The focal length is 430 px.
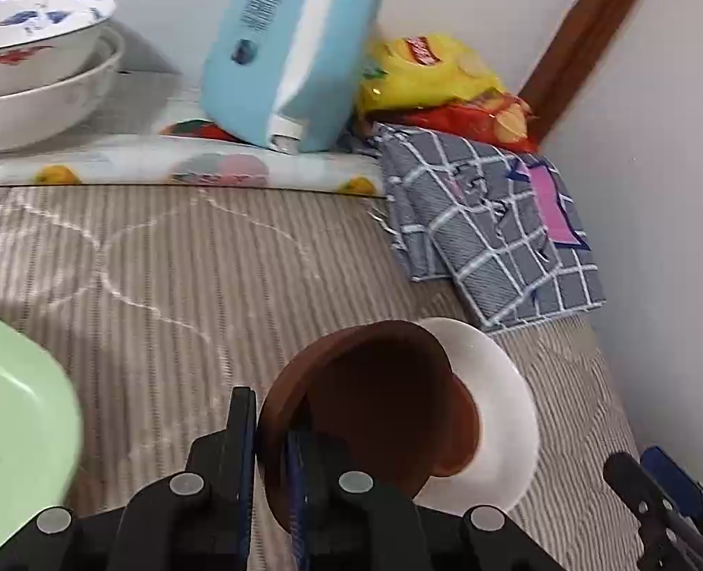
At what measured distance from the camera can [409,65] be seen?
416 millimetres

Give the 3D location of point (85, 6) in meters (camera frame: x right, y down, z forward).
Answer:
(-0.222, -0.256, 0.266)

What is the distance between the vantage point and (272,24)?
0.915 feet

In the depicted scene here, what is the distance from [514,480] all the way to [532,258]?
23.9cm

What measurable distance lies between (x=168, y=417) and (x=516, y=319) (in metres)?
0.311

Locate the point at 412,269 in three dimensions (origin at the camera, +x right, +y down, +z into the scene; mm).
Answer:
(50, -13, 347)

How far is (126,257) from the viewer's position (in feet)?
0.823

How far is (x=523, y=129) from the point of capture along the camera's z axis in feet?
1.366

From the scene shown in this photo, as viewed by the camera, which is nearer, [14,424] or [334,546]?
[334,546]

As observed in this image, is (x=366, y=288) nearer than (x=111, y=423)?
No

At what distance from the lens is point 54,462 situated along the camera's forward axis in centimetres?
14.4

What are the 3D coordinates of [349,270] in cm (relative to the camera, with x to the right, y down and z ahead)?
(-0.2, -1.1, 32.9)

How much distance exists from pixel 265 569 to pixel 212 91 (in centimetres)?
36.4

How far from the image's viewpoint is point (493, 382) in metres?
0.264

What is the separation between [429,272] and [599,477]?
25.9 cm

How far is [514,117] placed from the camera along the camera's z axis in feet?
1.371

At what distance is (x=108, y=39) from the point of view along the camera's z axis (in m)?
0.272

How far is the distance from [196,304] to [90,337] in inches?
2.77

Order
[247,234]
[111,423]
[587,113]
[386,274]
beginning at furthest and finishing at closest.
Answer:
[587,113] → [386,274] → [247,234] → [111,423]

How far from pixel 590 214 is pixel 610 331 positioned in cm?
16.9

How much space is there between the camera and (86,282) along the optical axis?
0.229 meters

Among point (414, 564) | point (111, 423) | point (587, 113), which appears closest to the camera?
point (414, 564)

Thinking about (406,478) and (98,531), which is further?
(406,478)
